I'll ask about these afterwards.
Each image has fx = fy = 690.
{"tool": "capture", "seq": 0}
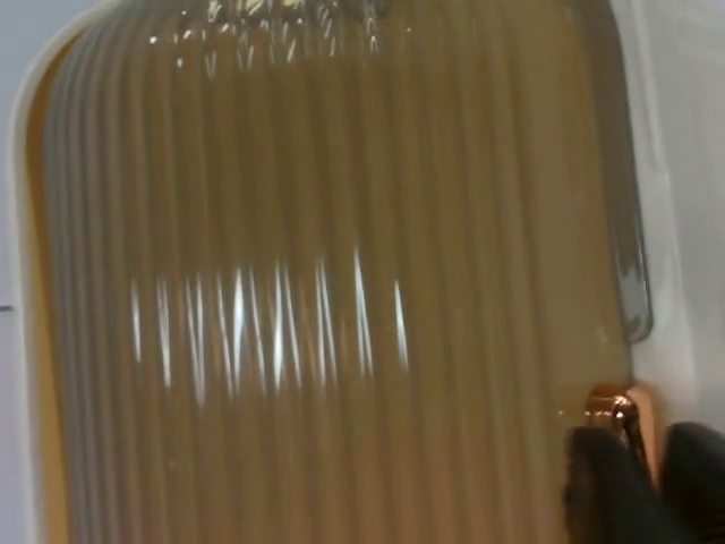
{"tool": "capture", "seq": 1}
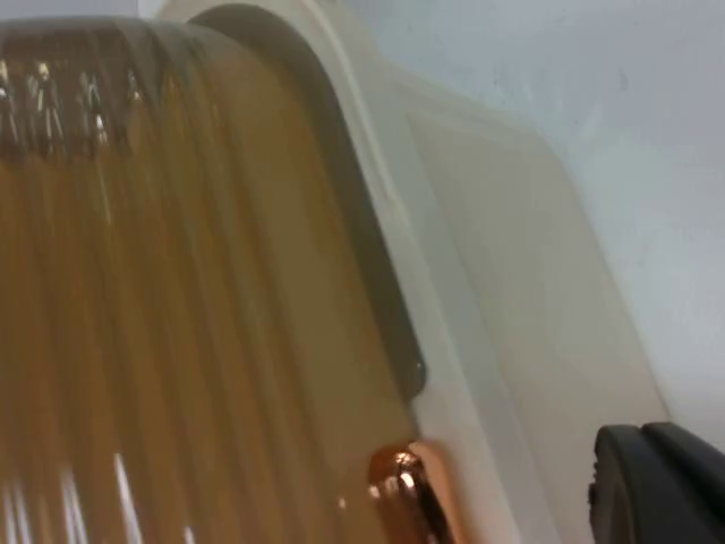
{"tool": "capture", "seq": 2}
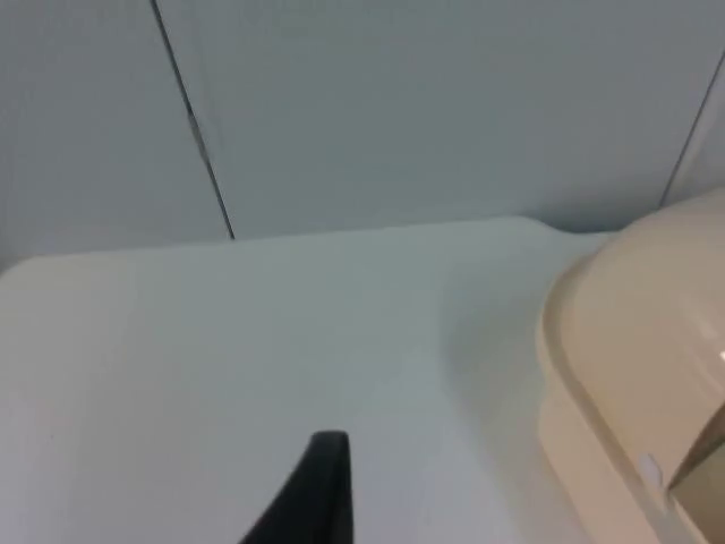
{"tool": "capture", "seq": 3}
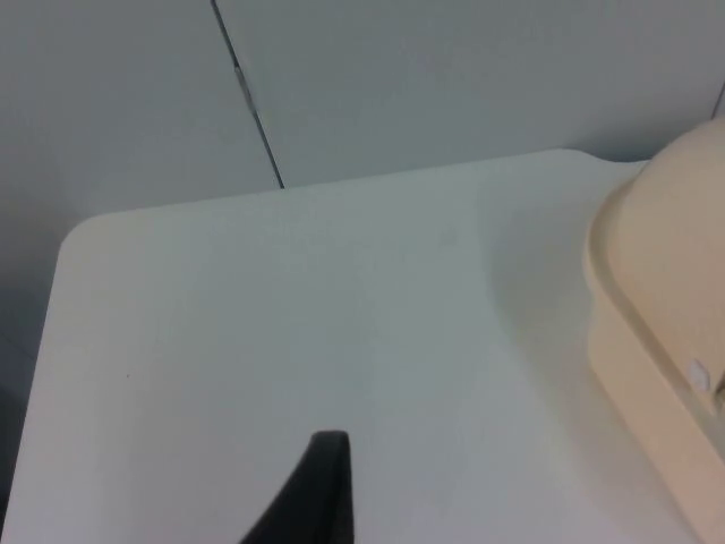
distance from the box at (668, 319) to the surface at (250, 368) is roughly 323 millimetres
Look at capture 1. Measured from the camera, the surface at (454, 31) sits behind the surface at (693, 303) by 70 millimetres.
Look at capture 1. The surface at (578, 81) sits 250 millimetres from the camera.
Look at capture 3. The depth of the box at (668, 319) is 378 millimetres.
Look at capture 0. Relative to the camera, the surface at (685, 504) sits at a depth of 114 millimetres.
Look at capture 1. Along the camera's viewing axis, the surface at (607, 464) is 128 millimetres out.
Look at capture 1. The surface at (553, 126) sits 256 millimetres from the camera.
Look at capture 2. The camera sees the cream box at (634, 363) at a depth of 353 millimetres.
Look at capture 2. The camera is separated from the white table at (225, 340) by 586 millimetres.
